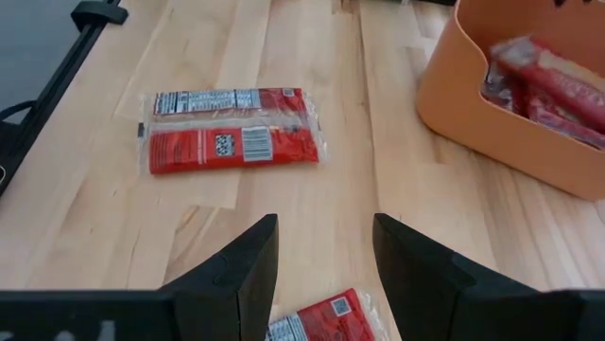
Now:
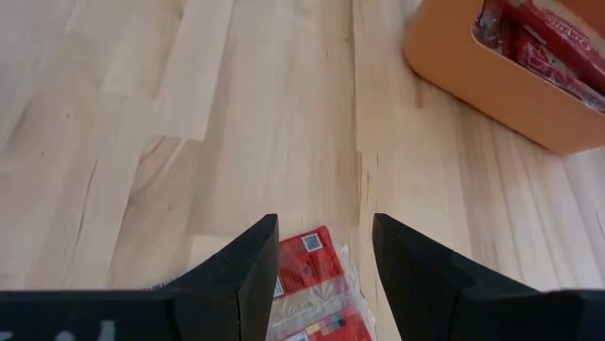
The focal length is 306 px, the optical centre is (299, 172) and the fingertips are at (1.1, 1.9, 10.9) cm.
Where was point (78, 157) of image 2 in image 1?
[123, 230]
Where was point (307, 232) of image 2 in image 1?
[336, 295]
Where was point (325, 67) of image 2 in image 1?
[344, 131]
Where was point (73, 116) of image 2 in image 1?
[119, 193]
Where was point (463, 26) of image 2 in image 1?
[471, 88]
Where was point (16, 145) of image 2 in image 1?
[71, 223]
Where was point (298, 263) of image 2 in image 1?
[328, 329]
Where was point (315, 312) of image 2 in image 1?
out of view
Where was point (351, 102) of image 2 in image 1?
[370, 162]
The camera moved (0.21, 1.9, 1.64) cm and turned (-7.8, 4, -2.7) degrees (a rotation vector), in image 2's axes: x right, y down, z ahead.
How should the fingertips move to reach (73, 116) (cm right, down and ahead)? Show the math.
In image 1: (119, 193)
Lens distortion: small
With the camera's turn undone = (119, 193) rotated by (7.8, -4, 2.7) degrees = (89, 142)
Disparity in y = 142 - 116 = 26 px
Pixels from centre = 142 - 172 = -30 px
Depth = (focal length * move down - pixels from centre * move ahead) / disparity = (306 * 1.9 - (-30) * 1.64) / 26 = (581.4 - (-49.2)) / 26 = 630.6 / 26 = 24.3 cm
Right of the camera: about -18.2 cm
Down from the camera: about -4.5 cm
From the fingertips = (right, down, depth) - fingertips = (-18.2, -4.5, 24.3) - (1.1, 1.9, 10.9) = (-19.3, -6.4, 13.4) cm
If I closed now, would that point be between the fingertips? no
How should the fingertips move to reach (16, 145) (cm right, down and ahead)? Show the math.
In image 1: (71, 223)
Lens distortion: small
With the camera's turn undone = (71, 223) rotated by (7.8, -4, 2.7) degrees = (37, 171)
Disparity in y = 171 - 145 = 26 px
Pixels from centre = 171 - 172 = -1 px
Depth = (focal length * move down - pixels from centre * move ahead) / disparity = (306 * 1.9 - (-1) * 1.64) / 26 = (581.4 - (-1.64)) / 26 = 583.04 / 26 = 22.4 cm
Right of the camera: about -21.0 cm
Down from the camera: about -2.0 cm
From the fingertips = (right, down, depth) - fingertips = (-21.0, -2.0, 22.4) - (1.1, 1.9, 10.9) = (-22.1, -3.9, 11.5) cm
If I closed now, would that point be between the fingertips? no
